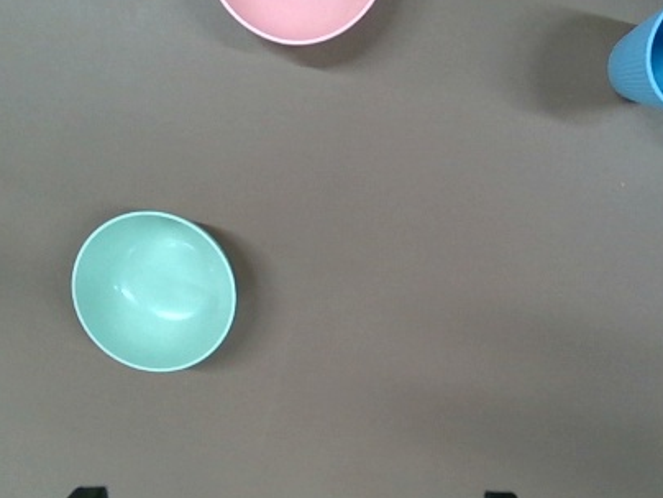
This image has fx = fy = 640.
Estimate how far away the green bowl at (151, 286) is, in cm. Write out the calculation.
True size ≈ 13.3 cm
Edge pixels: (73, 291), (235, 291)
Size in pixels = 235 - 73 = 162 px
Distance = focal length × true size / size in pixels = 640 × 13.3 / 162 = 52.5 cm
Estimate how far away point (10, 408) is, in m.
0.60
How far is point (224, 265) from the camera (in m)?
0.55
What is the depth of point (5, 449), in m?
0.61
